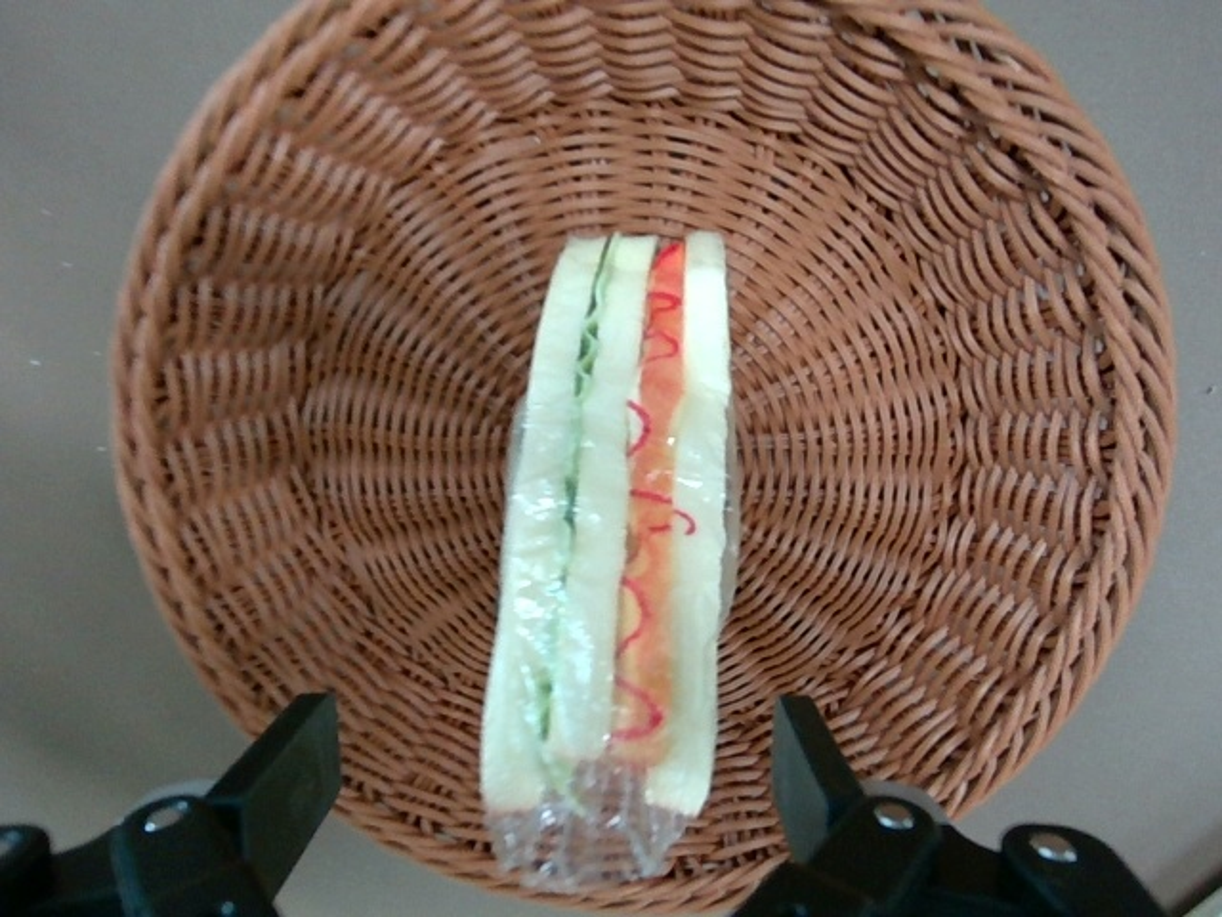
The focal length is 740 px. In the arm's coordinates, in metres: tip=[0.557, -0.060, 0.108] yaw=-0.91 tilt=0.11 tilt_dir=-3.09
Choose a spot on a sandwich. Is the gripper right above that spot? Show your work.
Sandwich: at (613, 554)
Going straight down, the gripper lands at: (561, 705)
Error right in the picture: about 0.012 m
Error up in the picture: about 0.033 m
Picture right, in the arm's axes = (cos(yaw), sin(yaw)) = (cos(-0.91), sin(-0.91)) = (0.614, -0.790)
Picture up, in the arm's axes = (-sin(yaw), cos(yaw)) = (0.790, 0.614)
Move = error right * picture right + error up * picture up = 0.012 * (0.614, -0.790) + 0.033 * (0.790, 0.614) = (0.033, 0.011) m
New position = tip + move = (0.557, -0.060) + (0.033, 0.011) = (0.590, -0.049) m
Length of the move = sqrt(0.033^2 + 0.011^2) = 0.035 m
Lined up (within 0.02 m)? 0.035 >= 0.02, so no
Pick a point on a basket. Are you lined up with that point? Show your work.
Basket: at (230, 381)
Going straight down, the gripper lands at: (561, 705)
Error right in the picture: about -0.110 m
Error up in the picture: about 0.062 m
Picture right, in the arm's axes = (cos(yaw), sin(yaw)) = (cos(-0.91), sin(-0.91)) = (0.614, -0.790)
Picture up, in the arm's axes = (-sin(yaw), cos(yaw)) = (0.790, 0.614)
Move = error right * picture right + error up * picture up = -0.110 * (0.614, -0.790) + 0.062 * (0.790, 0.614) = (-0.019, 0.125) m
New position = tip + move = (0.557, -0.060) + (-0.019, 0.125) = (0.538, 0.065) m
Length of the move = sqrt((-0.019)^2 + 0.125^2) = 0.126 m
Lined up (within 0.02 m)? 0.126 >= 0.02, so no
